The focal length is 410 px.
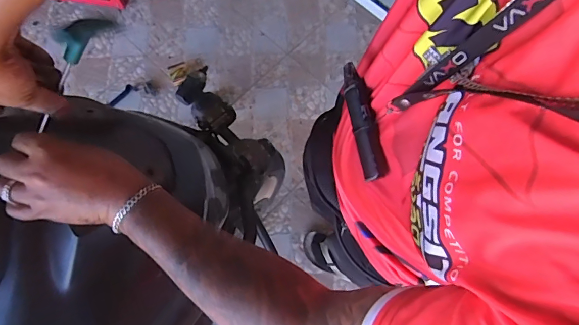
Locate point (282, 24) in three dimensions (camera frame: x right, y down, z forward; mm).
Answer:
(-30, -564, 1670)

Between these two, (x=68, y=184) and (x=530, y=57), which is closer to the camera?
(x=530, y=57)

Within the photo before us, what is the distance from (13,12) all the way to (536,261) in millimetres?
349

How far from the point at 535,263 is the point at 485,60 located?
5.12 inches

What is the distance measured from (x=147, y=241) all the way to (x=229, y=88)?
4.127 feet

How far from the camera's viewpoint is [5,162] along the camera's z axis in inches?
14.52

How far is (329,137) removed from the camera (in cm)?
62.0

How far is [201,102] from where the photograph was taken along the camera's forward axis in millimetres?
1465

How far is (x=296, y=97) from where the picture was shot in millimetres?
1583

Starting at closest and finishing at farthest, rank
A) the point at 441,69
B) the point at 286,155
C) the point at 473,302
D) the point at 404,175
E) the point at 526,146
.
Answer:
the point at 526,146 < the point at 473,302 < the point at 441,69 < the point at 404,175 < the point at 286,155

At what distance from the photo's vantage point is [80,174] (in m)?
0.37

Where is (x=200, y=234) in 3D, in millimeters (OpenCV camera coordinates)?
(-84, 68, 384)

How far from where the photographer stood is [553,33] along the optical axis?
20.1 cm

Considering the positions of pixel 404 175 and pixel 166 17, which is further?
pixel 166 17

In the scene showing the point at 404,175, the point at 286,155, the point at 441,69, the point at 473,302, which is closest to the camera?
the point at 473,302

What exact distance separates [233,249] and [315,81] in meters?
1.29

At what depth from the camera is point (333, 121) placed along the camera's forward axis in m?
0.62

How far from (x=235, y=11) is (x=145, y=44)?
392mm

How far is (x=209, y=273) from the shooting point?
35.7 cm

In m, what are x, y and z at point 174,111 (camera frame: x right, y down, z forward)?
(-0.445, -0.196, 1.570)

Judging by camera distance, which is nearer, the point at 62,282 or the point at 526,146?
the point at 526,146

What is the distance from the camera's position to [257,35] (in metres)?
1.65

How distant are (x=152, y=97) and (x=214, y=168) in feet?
3.05
